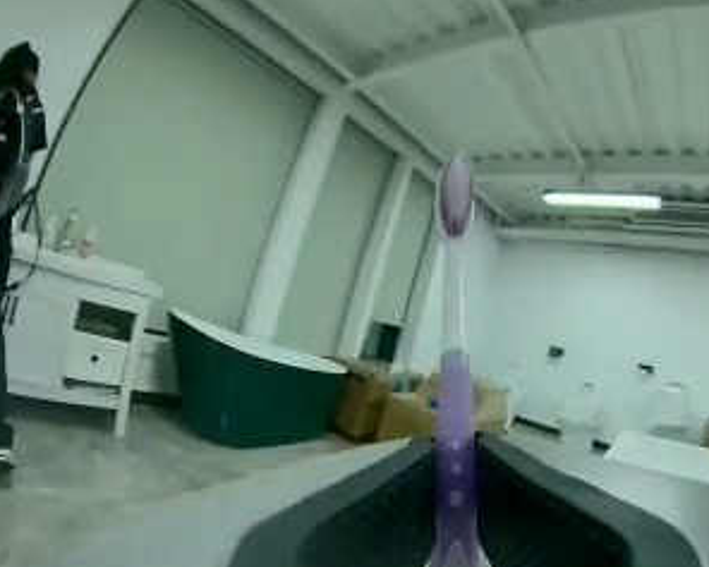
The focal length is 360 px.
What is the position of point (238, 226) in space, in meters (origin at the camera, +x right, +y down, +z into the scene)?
(-0.864, -0.414, 2.694)

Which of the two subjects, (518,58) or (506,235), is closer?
(518,58)

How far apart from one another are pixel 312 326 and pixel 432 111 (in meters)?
2.252

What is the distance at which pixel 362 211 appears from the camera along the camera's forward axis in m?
3.412

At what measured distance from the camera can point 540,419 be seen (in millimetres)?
3950

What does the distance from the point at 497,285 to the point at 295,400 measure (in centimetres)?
354.1

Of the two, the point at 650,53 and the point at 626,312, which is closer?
the point at 650,53

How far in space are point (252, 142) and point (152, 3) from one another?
1193 mm

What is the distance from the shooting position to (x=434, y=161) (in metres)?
3.784

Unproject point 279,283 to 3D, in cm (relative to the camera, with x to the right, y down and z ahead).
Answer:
(-57.4, 0.2, 280.7)

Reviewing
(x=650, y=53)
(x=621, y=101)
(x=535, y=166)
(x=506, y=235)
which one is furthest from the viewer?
(x=506, y=235)

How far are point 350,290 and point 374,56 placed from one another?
6.779 ft

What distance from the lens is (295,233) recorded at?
2.839m

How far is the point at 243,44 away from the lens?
7.854 feet

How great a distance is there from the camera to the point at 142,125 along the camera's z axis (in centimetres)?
213.3

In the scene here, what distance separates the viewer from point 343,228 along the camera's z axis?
10.791 ft

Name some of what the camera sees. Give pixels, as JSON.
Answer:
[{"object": "purple toothbrush", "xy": [449, 460]}]

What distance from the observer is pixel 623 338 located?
11.234ft
